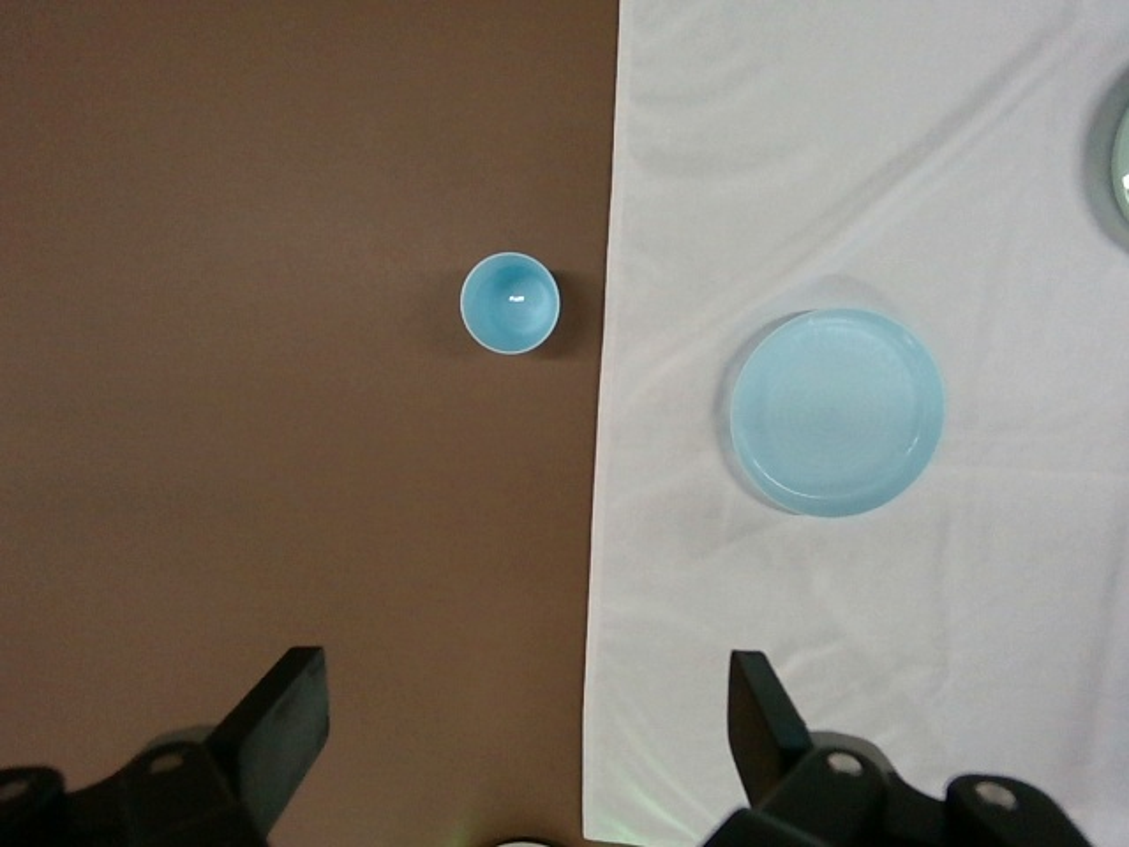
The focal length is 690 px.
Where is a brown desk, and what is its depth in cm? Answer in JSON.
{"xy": [265, 352], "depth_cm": 62.0}
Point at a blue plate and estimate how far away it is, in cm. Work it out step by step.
Position in the image: (838, 410)
Edge pixels: (727, 413), (944, 413)
Span in pixels = 944 - 727 = 217 px
Real span ≈ 19.2 cm
Depth = focal length × real span / span in pixels = 690 × 19.2 / 217 = 61.1 cm
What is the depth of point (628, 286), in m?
0.597
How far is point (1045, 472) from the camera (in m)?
0.610
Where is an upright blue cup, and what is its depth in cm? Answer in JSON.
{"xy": [508, 300], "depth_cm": 59.9}
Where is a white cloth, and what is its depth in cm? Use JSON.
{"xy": [845, 140], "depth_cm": 56.9}
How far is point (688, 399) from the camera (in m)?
0.610
